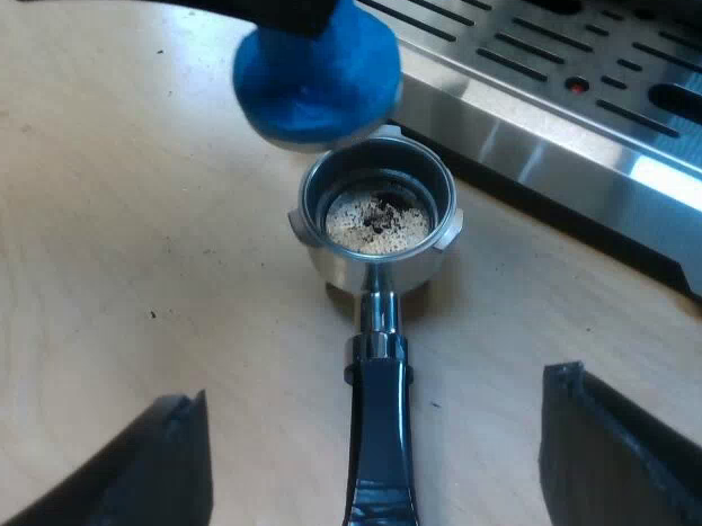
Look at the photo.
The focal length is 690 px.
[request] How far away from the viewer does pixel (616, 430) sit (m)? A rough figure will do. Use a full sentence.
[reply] Pixel (616, 430) appears at a camera distance of 0.09 m.
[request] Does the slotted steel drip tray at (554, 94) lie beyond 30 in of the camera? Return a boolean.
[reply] false
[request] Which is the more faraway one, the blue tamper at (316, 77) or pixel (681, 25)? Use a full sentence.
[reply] Of the blue tamper at (316, 77) and pixel (681, 25), the more remote from the camera is pixel (681, 25).
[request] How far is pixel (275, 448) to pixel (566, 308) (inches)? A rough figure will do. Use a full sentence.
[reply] In the real scene, pixel (275, 448) and pixel (566, 308) are separated by 5 in, point to point.
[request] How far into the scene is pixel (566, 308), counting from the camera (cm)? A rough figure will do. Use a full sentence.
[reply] The estimated depth of pixel (566, 308) from the camera is 30 cm.
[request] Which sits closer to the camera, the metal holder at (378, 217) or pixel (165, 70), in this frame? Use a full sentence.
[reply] Comparing the metal holder at (378, 217) and pixel (165, 70), the smaller distance from the camera belongs to the metal holder at (378, 217).
